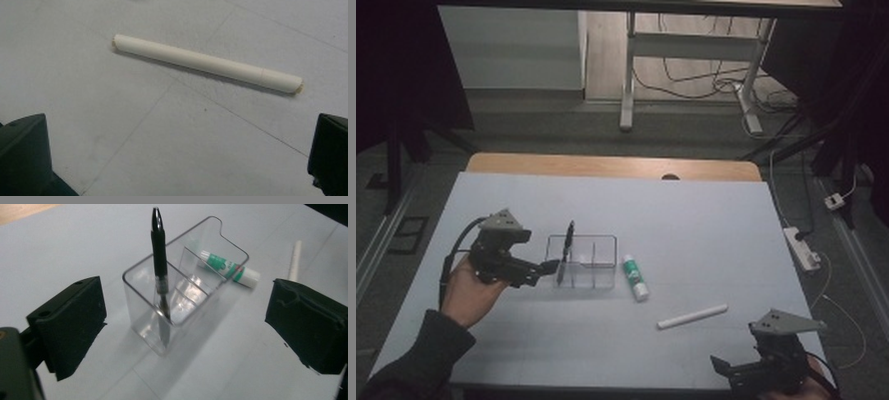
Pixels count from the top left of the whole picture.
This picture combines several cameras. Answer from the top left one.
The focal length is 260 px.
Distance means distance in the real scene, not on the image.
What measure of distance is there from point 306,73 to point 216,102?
0.237ft

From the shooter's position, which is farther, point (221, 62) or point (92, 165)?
point (221, 62)

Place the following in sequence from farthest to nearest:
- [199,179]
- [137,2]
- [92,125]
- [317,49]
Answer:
[137,2] → [317,49] → [92,125] → [199,179]

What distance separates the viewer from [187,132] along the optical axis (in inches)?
7.37

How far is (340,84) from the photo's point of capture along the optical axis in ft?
0.66

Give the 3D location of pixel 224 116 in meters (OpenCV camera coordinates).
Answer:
(0.036, 0.013, 0.192)

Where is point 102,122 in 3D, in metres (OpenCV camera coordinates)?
(-0.054, 0.018, 0.194)

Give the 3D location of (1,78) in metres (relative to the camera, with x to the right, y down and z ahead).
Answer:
(-0.149, -0.017, 0.216)

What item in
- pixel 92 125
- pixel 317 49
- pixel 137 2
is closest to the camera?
pixel 92 125

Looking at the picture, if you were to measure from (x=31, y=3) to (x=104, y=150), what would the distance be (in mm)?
177

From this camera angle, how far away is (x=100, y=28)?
236 millimetres

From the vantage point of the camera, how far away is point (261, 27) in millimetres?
227

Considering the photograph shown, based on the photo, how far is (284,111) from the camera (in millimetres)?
192

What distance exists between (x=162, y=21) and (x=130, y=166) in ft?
0.43

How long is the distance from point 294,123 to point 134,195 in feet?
0.40

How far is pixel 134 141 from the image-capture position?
0.611 feet

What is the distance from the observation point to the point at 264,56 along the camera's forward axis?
0.21 meters

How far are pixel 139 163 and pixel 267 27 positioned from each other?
0.15m

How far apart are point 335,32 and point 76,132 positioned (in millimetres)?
219

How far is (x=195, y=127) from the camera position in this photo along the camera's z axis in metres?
0.19

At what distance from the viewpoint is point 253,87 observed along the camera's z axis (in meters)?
0.20

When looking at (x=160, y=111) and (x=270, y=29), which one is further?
(x=270, y=29)

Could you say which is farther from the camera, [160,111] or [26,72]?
[26,72]
